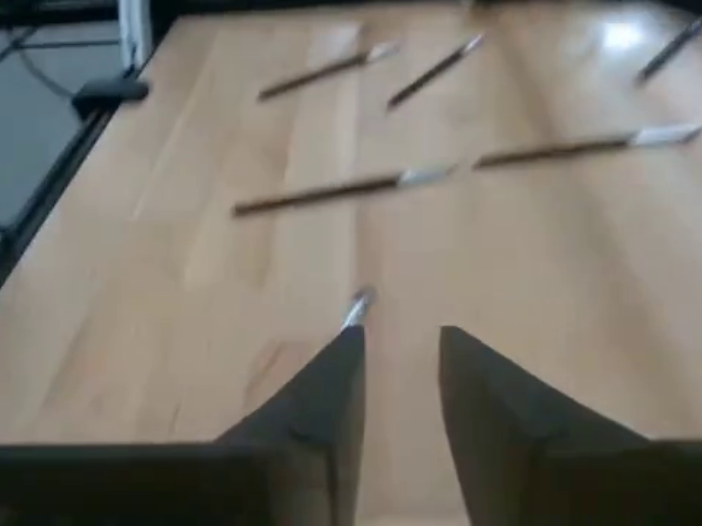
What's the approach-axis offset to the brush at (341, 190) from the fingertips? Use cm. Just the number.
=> 19.7
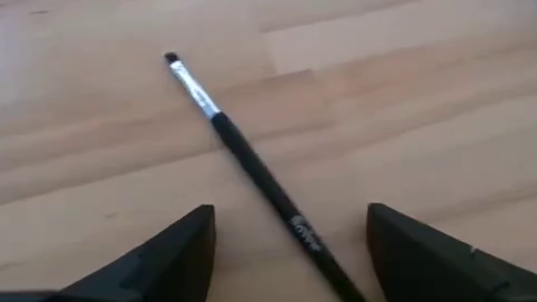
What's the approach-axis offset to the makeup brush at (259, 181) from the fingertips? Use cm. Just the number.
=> 0.9
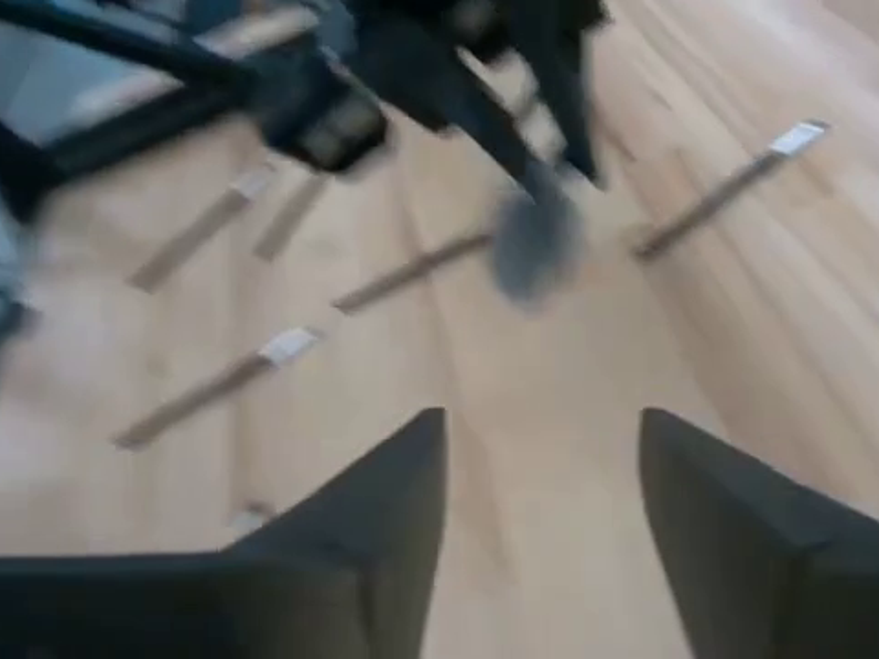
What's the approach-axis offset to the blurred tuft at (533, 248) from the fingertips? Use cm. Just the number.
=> 25.7
